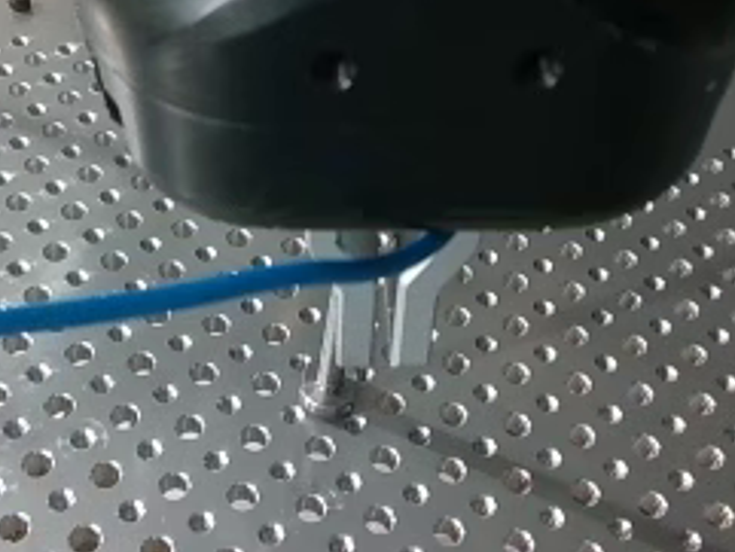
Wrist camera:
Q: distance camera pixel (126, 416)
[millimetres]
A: 281 mm
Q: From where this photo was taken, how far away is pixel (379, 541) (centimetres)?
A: 26.3 cm
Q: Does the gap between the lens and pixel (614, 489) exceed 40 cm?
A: no
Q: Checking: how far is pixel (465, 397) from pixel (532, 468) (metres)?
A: 0.030 m
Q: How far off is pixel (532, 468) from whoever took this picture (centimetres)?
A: 28.5 cm
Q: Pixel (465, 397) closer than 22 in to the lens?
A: yes
